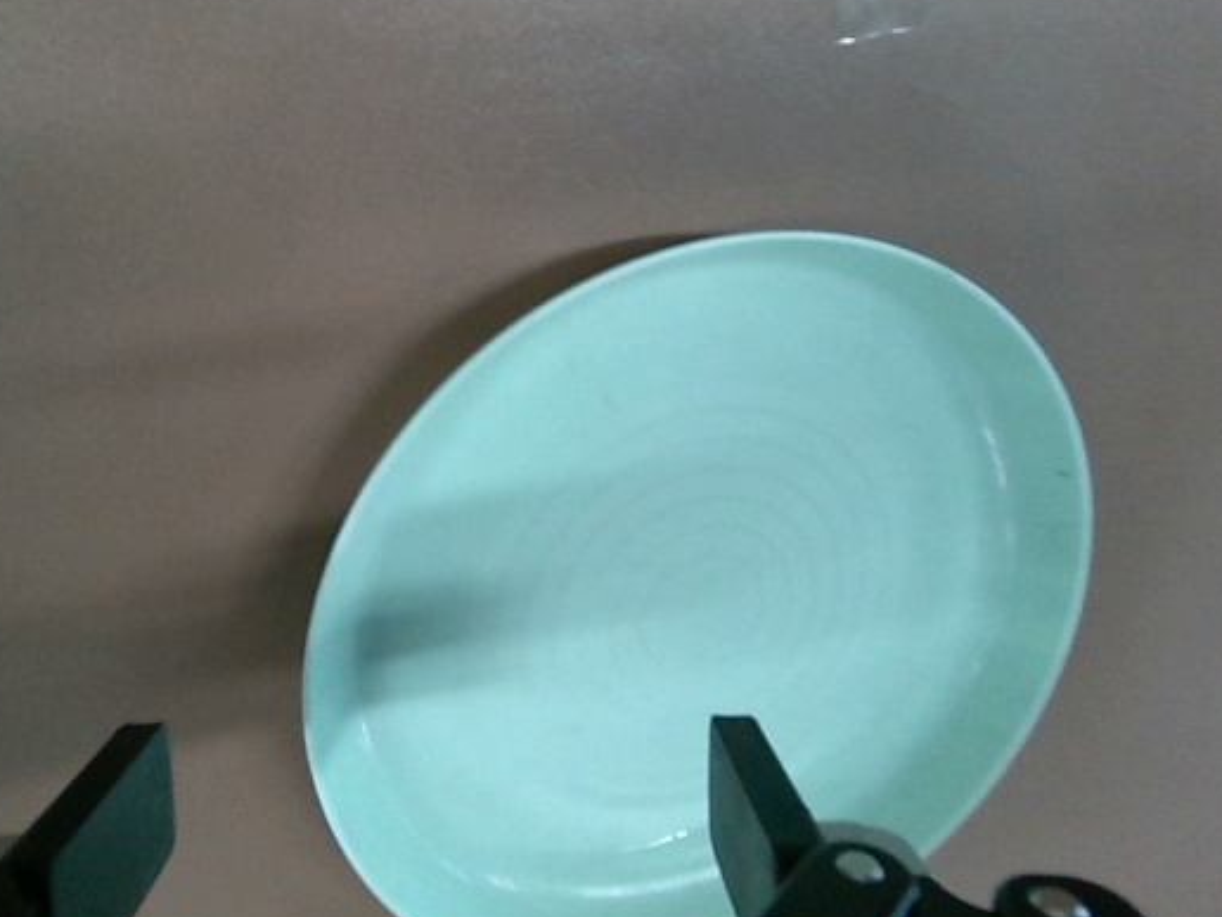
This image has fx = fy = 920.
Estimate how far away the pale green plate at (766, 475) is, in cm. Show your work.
Physical size ≈ 18.4 cm
Edge pixels: (309, 747), (1077, 435)
Apparent size = √((1077 - 309)² + (747 - 435)²) = 829 px
Distance from the camera = focal length · physical size / apparent size = 920 · 18.4 / 829 = 20.4 cm
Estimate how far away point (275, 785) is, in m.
0.203
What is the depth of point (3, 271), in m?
0.158
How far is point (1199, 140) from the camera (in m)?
0.212
